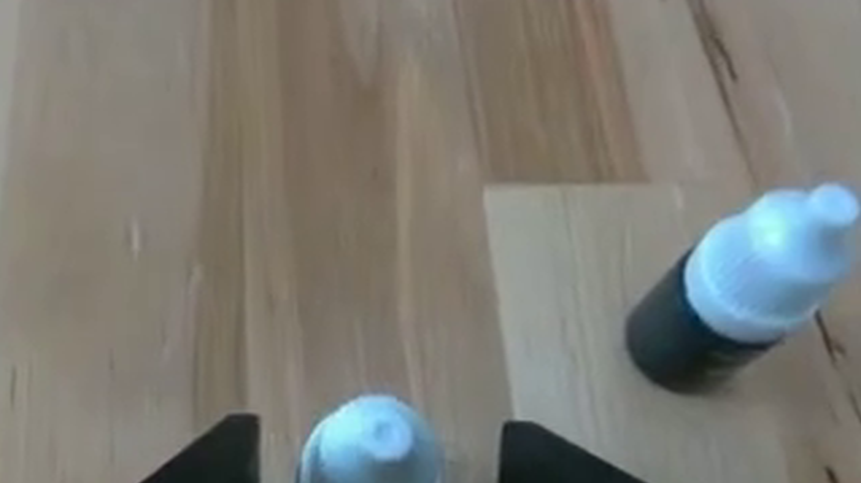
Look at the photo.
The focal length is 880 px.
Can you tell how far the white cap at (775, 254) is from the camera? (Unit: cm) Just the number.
11.3
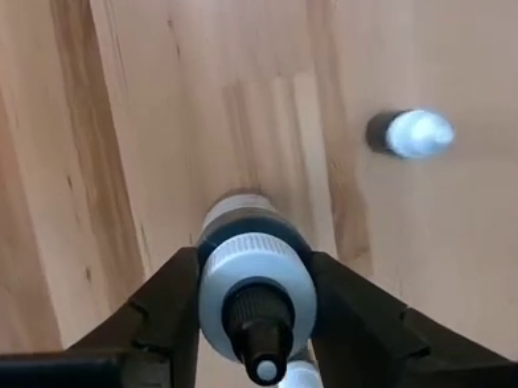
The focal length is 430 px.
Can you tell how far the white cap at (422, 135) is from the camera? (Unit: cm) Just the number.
15.0
